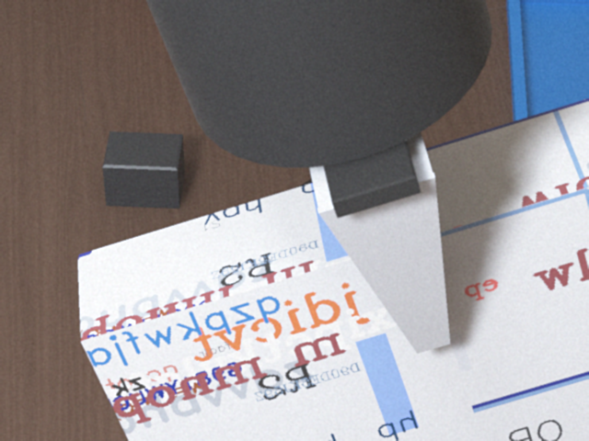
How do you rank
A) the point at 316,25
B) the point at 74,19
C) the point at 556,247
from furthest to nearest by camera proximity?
the point at 74,19
the point at 556,247
the point at 316,25

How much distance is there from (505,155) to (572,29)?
0.524 meters

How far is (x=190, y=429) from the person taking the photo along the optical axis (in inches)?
21.87

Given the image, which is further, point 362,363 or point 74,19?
point 74,19

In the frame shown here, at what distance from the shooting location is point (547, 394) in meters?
0.563

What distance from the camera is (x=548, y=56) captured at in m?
1.034

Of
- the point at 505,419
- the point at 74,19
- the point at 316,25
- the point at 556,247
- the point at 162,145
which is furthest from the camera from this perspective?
the point at 74,19

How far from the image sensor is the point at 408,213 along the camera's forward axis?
1.576ft

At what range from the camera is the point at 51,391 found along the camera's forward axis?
86.8 centimetres

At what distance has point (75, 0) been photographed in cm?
107.5

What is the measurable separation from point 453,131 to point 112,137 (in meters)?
0.173

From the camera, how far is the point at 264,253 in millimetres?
539

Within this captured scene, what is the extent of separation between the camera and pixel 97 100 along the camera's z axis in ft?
3.324

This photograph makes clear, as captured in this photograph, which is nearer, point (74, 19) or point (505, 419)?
point (505, 419)

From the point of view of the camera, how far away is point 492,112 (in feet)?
3.300

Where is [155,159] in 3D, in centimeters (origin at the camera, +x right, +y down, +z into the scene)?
(-6.6, -2.9, 94.0)

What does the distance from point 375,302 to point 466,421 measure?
0.175 feet

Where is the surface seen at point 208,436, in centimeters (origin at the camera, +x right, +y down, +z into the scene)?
(-2.4, 6.1, 55.8)

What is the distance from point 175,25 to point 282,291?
0.327 feet

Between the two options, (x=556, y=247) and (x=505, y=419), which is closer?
(x=556, y=247)

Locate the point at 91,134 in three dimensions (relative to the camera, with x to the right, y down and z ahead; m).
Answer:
(-0.102, -0.043, 0.994)

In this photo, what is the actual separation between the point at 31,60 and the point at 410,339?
548 millimetres
